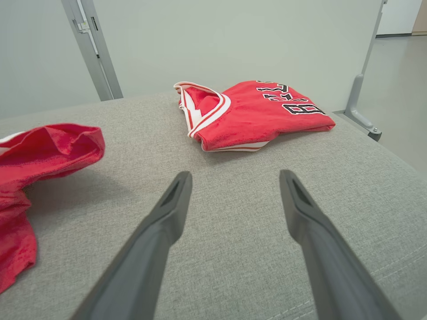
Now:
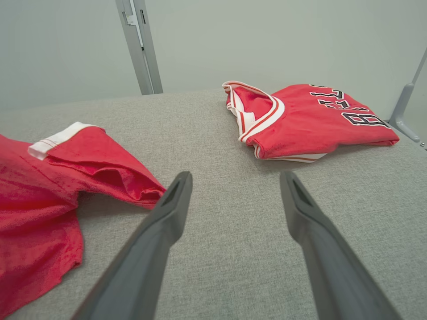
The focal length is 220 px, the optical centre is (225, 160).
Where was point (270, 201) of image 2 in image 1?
[217, 188]
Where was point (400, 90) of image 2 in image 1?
[352, 81]
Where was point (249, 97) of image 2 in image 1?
[199, 96]
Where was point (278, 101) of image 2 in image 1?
[225, 98]
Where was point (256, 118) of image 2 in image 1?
[202, 114]
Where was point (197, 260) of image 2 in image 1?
hidden
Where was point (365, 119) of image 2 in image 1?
[303, 108]
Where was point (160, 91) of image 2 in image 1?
[120, 97]
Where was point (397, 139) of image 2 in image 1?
[333, 124]
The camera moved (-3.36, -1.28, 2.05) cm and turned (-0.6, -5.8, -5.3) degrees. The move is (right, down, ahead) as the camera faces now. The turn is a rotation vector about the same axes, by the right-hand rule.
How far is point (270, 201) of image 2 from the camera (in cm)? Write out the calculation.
In image 1: (217, 188)
Lens distortion: small
With the camera's turn undone = (217, 188) rotated by (0.6, 5.8, 5.3) degrees = (237, 186)
Shift in x = 237 − 270 = -33 px
Pixels from centre = 237 − 225 = 12 px
Depth = (focal length × move right − pixels from centre × move ahead) ÷ shift = (220 × (-3.36) − 12 × 2.05) ÷ (-33) = (-739.2 − 24.6) ÷ (-33) = -763.8 ÷ (-33) = 23.1 cm
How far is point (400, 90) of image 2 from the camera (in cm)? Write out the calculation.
In image 1: (352, 81)
Lens distortion: too large to triangulate
Estimated depth ≈ 86.8 cm
